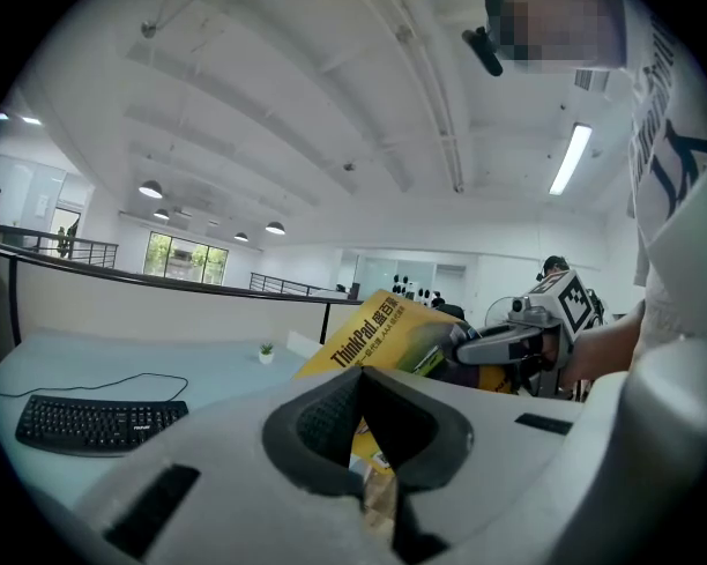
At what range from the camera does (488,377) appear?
0.157 meters

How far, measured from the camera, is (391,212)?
3.842m

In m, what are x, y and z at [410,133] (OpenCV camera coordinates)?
(0.896, -2.369, 2.160)

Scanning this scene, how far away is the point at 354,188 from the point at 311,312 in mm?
4118

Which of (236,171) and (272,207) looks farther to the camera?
(272,207)

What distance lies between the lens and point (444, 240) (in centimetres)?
309.2

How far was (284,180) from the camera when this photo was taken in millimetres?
4125

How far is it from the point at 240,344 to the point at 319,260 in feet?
14.655

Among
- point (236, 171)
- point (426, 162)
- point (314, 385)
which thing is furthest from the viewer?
point (236, 171)

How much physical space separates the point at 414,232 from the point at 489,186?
178.1cm

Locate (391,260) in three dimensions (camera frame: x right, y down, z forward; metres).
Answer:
(1.247, -0.733, 5.658)

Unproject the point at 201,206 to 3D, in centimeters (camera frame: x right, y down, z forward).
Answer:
(-519.3, -257.8, 453.7)

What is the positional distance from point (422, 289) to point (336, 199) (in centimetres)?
371.9

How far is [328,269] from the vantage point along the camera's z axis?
4887 mm

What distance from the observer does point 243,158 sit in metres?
3.216

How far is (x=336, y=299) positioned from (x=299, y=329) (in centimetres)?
45.0

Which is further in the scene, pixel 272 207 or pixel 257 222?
pixel 257 222

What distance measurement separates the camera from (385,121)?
207.3 cm

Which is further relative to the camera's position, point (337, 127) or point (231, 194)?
point (231, 194)

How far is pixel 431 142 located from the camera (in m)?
2.196

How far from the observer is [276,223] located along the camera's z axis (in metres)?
4.356

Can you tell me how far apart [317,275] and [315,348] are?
4.408 m

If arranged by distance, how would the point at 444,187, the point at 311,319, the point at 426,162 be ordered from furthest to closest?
1. the point at 444,187
2. the point at 426,162
3. the point at 311,319
